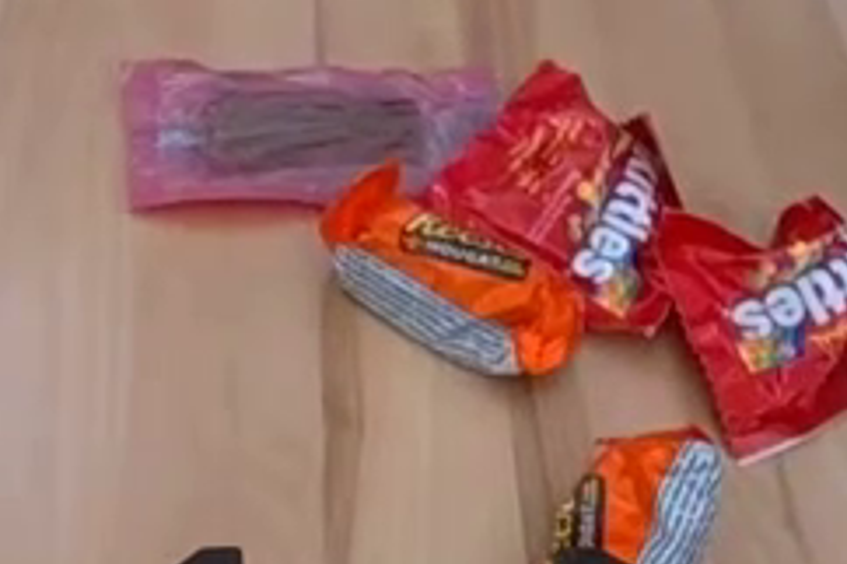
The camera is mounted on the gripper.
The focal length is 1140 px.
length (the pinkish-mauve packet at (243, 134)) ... 100 mm
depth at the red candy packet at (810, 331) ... 295 mm
